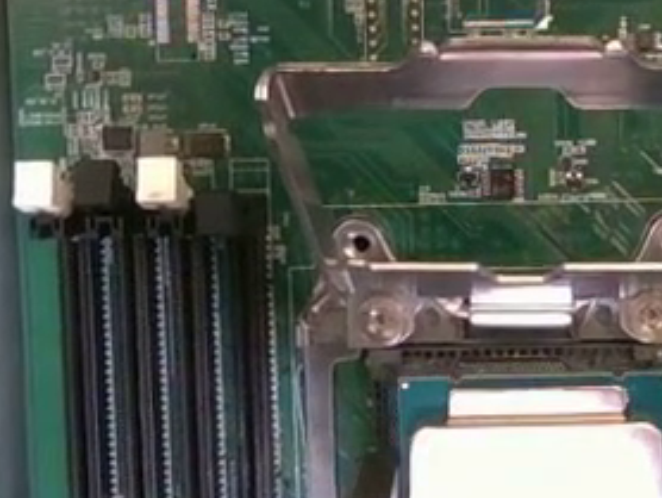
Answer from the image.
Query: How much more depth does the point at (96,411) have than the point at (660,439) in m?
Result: Approximately 0.044 meters.
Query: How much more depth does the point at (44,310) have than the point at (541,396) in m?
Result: Approximately 0.034 meters.
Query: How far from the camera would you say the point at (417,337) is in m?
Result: Estimated at 0.164 meters.
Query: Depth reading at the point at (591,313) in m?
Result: Roughly 0.158 meters.
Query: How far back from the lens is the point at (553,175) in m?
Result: 0.163 meters or so.
